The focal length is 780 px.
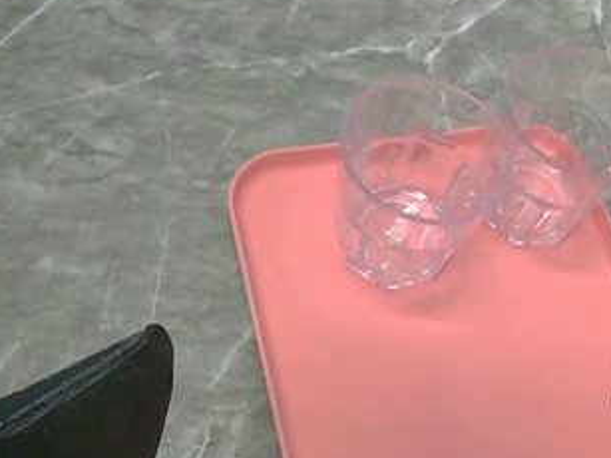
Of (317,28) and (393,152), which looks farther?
(317,28)

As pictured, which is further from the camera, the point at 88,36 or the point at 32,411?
the point at 88,36

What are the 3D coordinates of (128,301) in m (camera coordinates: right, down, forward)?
(-0.089, 0.037, 0.413)

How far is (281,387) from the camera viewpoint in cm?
39.4

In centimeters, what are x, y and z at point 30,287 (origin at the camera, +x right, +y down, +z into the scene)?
(-13.6, 3.0, 41.3)

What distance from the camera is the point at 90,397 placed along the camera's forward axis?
4.74 inches

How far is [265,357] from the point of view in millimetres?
396

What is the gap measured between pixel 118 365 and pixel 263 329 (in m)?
0.279

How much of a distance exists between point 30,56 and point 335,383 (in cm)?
26.3

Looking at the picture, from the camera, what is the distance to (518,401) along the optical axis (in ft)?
1.310

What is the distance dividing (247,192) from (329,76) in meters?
0.102

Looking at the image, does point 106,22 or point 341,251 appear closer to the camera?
point 341,251

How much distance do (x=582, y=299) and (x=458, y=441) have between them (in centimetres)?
11.5

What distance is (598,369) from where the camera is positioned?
411mm

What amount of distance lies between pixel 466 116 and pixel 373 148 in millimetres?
80

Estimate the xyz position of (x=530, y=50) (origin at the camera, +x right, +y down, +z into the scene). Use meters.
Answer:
(0.156, -0.124, 0.528)

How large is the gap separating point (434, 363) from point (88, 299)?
180mm

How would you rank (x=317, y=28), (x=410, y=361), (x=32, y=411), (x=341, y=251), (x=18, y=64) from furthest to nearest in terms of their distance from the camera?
1. (x=317, y=28)
2. (x=18, y=64)
3. (x=341, y=251)
4. (x=410, y=361)
5. (x=32, y=411)

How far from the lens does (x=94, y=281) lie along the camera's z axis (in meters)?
0.418

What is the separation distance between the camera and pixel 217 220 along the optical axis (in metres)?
0.442

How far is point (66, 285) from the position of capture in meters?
0.415

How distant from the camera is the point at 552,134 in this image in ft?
1.574

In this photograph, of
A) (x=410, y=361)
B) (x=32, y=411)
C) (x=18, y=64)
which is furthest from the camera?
(x=18, y=64)
